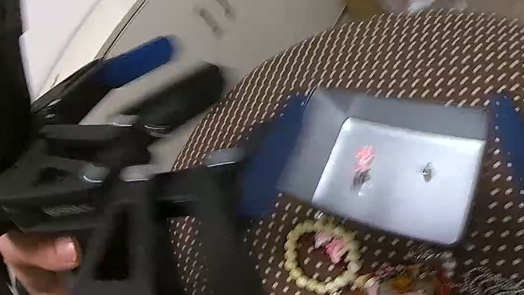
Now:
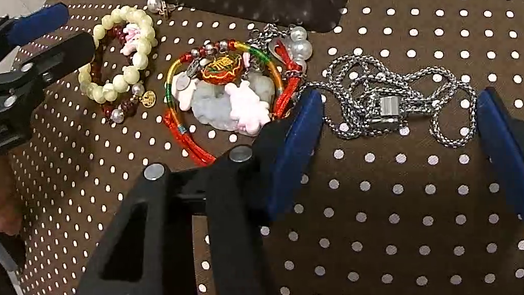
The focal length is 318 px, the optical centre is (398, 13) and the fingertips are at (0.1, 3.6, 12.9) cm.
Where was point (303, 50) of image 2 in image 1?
[452, 267]
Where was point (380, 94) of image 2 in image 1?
out of view
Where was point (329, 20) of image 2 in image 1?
[465, 237]
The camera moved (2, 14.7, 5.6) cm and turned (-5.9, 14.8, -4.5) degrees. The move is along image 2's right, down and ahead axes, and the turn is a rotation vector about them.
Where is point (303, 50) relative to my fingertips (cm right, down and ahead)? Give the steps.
In image 1: (452, 267)
Lens distortion: too large to triangulate
Depth ≈ 13.5 cm
Right of the camera ≈ -4.2 cm
Down from the camera ≈ 1.6 cm
From the fingertips = (right, down, depth) - fingertips = (-4.2, 1.6, 13.5) - (0.1, 3.6, 12.9) = (-4.3, -2.0, 0.6) cm
Between the fingers? maybe
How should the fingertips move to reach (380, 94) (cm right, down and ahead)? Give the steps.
In image 1: out of view, so can't triangulate
Depth ≈ 12.7 cm
Right of the camera = (x - centre x) × depth / focal length = (380 - 398) × 12.7 / 318 = -0.7 cm
Down from the camera = (y - centre y) × depth / focal length = (94 - 13) × 12.7 / 318 = 3.2 cm
From the fingertips = (right, down, depth) - fingertips = (-0.7, 3.2, 12.7) - (0.1, 3.6, 12.9) = (-0.8, -0.4, -0.2) cm
Between the fingers? yes
